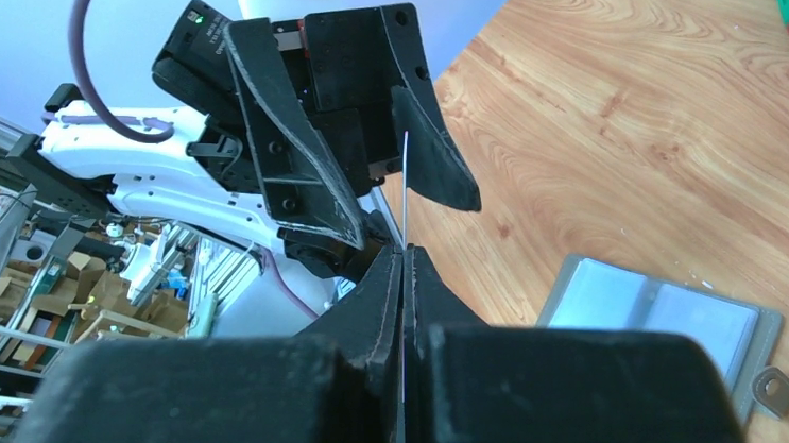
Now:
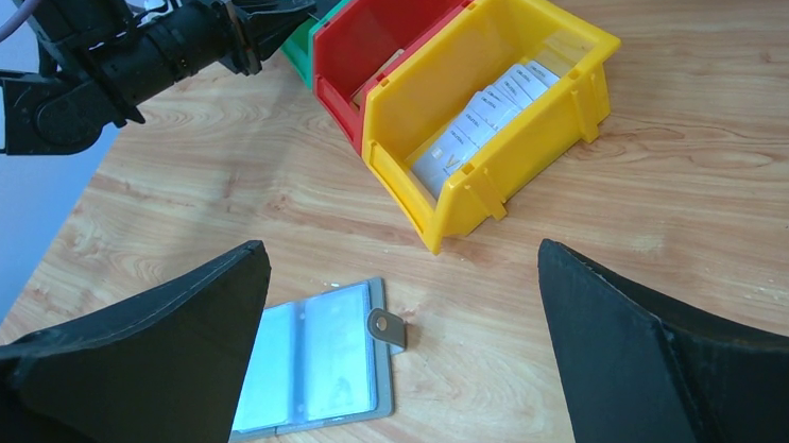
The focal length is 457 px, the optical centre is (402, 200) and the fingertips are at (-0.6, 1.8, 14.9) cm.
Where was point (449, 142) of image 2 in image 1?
out of view
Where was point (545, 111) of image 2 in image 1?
out of view
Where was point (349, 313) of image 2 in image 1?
[717, 331]
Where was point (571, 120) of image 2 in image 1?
out of view
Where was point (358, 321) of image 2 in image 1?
[726, 347]
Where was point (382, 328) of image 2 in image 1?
[770, 393]
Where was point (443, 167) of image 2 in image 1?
out of view
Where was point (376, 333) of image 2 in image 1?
[761, 396]
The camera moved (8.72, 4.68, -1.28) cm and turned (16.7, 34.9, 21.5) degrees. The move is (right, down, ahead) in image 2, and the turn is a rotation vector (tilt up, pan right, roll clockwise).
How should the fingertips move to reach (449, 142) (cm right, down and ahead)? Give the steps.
Same point in image 1: out of view, so can't triangulate
Estimated depth: about 38.8 cm
Right of the camera = (x - centre x) * depth / focal length = (449 - 402) * 38.8 / 457 = 4.0 cm
Down from the camera = (y - centre y) * depth / focal length = (142 - 200) * 38.8 / 457 = -4.9 cm
Offset = (right, down, depth) - fingertips = (4.0, -4.9, 38.8) - (-0.6, 1.8, 14.9) = (4.6, -6.7, 23.9) cm
Between the fingers? no
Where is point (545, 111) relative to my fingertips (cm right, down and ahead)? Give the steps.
Same point in image 1: out of view, so can't triangulate
Estimated depth: about 28.4 cm
Right of the camera = (x - centre x) * depth / focal length = (545 - 402) * 28.4 / 457 = 8.9 cm
Down from the camera = (y - centre y) * depth / focal length = (111 - 200) * 28.4 / 457 = -5.5 cm
Offset = (right, down, depth) - fingertips = (8.9, -5.5, 28.4) - (-0.6, 1.8, 14.9) = (9.5, -7.3, 13.5) cm
Between the fingers? no
